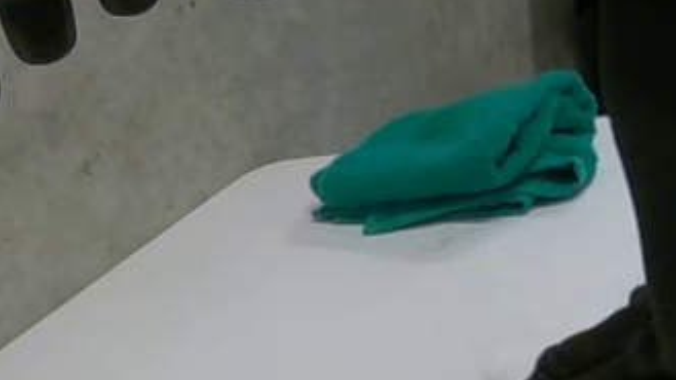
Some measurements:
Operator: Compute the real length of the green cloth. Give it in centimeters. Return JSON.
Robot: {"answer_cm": 23.8}
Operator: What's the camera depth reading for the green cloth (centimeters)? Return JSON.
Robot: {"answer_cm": 58.5}
